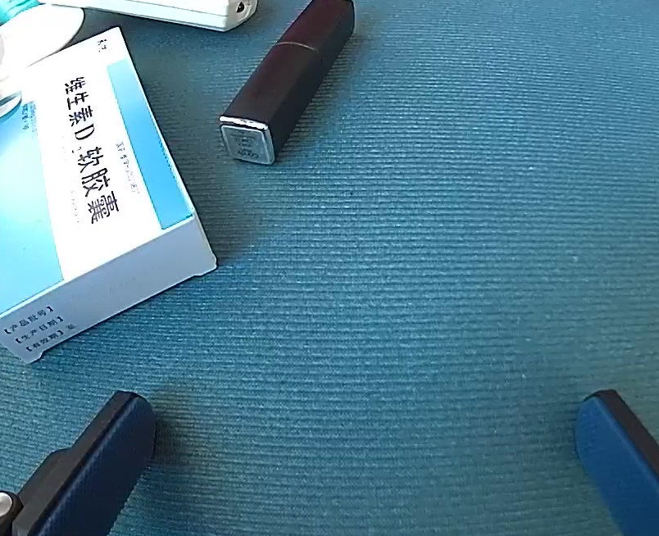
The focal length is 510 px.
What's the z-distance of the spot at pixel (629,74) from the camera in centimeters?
17.3 cm
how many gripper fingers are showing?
Two
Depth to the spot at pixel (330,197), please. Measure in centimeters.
14.3 cm
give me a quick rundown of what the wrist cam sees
A ribbed teal surface fills most of the view, with items gathered toward the top and left. There's a white and light-blue carton with Chinese text, a dark lipstick-style tube, and some white objects cut off at the upper edges. Two dark gripper fingers poke in from the bottom corners, with nothing between them.
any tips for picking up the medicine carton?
Grip opposite sides gently, don't crush the cardboard
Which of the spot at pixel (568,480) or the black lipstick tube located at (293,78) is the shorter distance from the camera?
the spot at pixel (568,480)
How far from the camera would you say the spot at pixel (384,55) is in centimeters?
18.0 cm
